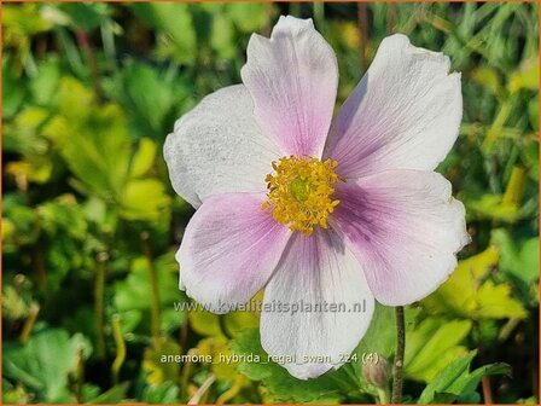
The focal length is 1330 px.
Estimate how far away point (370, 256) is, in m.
0.297
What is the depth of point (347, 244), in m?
0.303
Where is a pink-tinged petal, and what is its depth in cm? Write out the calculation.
Pixel: (315, 288)
Edge pixels: (303, 378), (329, 230)
Apparent span = sqrt((329 - 303)^2 + (378 - 230)^2) = 150 px
Actual span ≈ 3.4 cm
Distance from the camera = focal length * actual span / apparent span = 1330 * 3.4 / 150 = 30.1 cm
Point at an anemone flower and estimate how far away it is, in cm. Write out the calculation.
Pixel: (320, 191)
Edge pixels: (266, 351), (385, 39)
Apparent span = sqrt((385 - 266)^2 + (351 - 39)^2) = 334 px
Actual span ≈ 7.5 cm
Distance from the camera = focal length * actual span / apparent span = 1330 * 7.5 / 334 = 29.9 cm
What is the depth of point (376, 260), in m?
0.295
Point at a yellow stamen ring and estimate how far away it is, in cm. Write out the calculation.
Pixel: (302, 192)
Edge pixels: (289, 226), (315, 158)
Apparent span = sqrt((315 - 289)^2 + (226 - 158)^2) = 73 px
Actual span ≈ 1.6 cm
Distance from the camera = focal length * actual span / apparent span = 1330 * 1.6 / 73 = 29.2 cm
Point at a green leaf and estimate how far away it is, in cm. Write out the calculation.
Pixel: (475, 291)
Edge pixels: (423, 300), (510, 291)
Apparent span = sqrt((510 - 423)^2 + (300 - 291)^2) = 87 px
Actual span ≈ 2.3 cm
Distance from the camera = focal length * actual span / apparent span = 1330 * 2.3 / 87 = 35.2 cm
